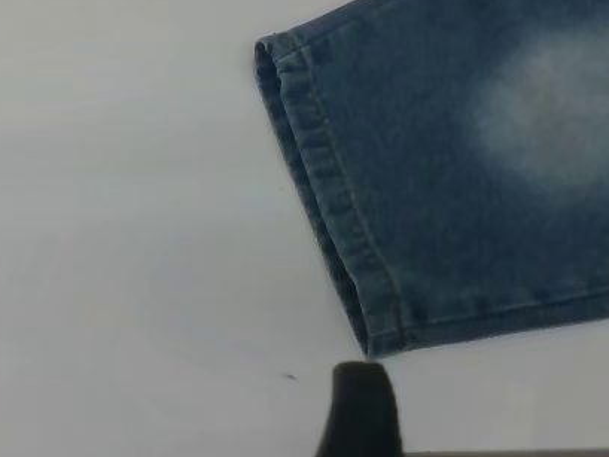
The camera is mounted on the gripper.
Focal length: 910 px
What's the depth of pixel (264, 295) in this frame? Measure in cm. No need to be exact. Answer: 42
What's the depth of pixel (340, 11) in this frame? Measure in cm. No need to be exact. Answer: 46
What's the depth of pixel (174, 180) in this frame? Measure in cm. No need to be exact. Answer: 43
